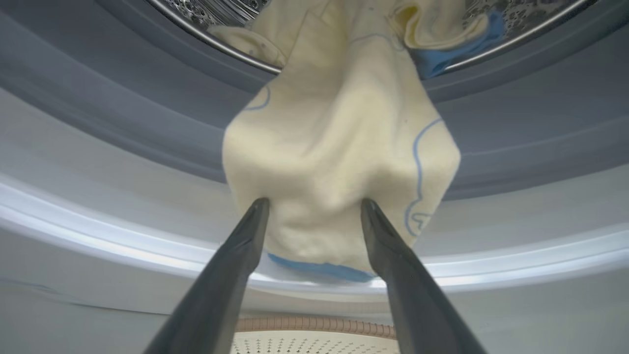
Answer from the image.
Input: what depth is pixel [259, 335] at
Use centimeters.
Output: Around 21.5 cm
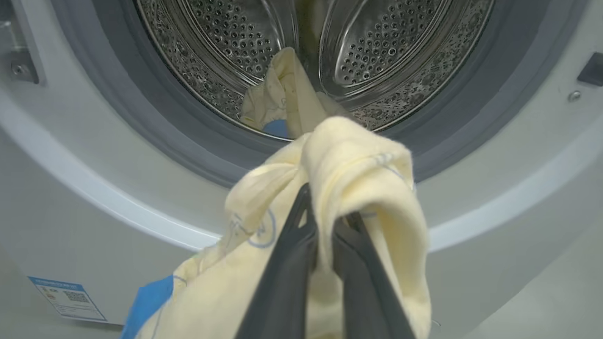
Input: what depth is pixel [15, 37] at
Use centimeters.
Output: Around 18.8 cm
